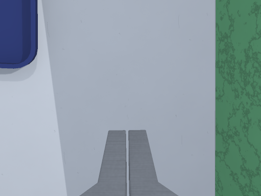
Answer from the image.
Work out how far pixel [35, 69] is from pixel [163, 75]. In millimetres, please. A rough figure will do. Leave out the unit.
159

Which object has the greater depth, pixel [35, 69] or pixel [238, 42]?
pixel [238, 42]

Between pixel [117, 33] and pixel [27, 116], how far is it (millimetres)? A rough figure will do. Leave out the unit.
148

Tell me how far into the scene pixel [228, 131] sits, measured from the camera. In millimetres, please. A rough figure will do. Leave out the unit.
669

